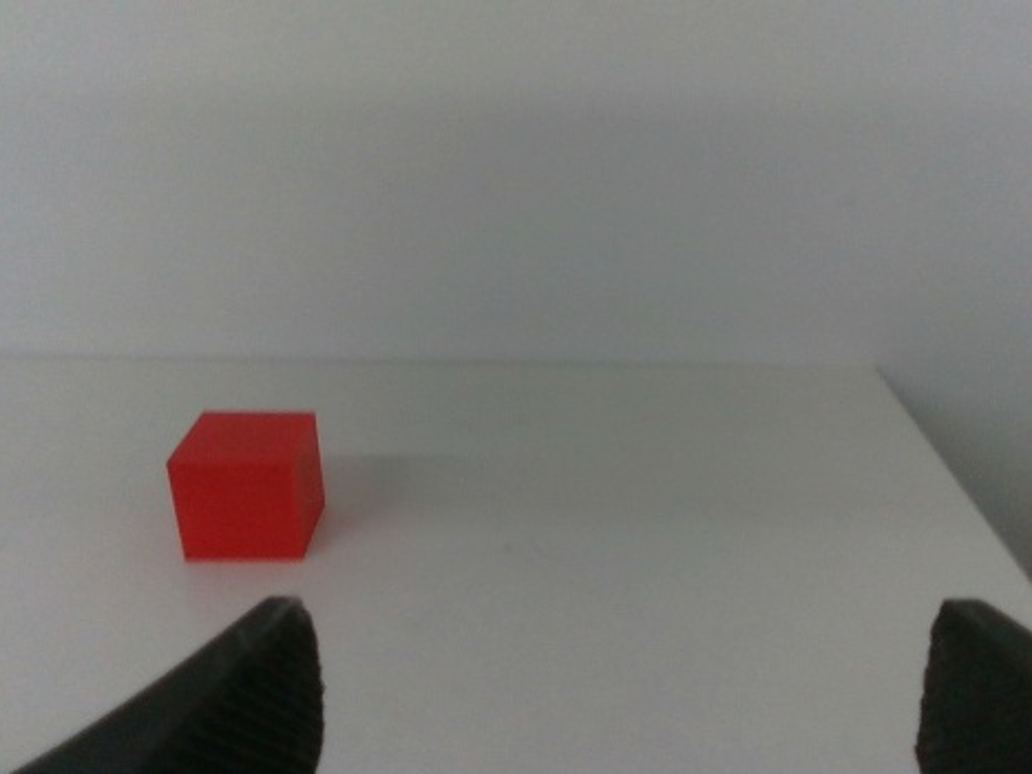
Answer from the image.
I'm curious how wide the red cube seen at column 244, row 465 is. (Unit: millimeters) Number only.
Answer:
66
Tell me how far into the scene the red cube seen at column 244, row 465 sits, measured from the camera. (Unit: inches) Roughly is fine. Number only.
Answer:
17
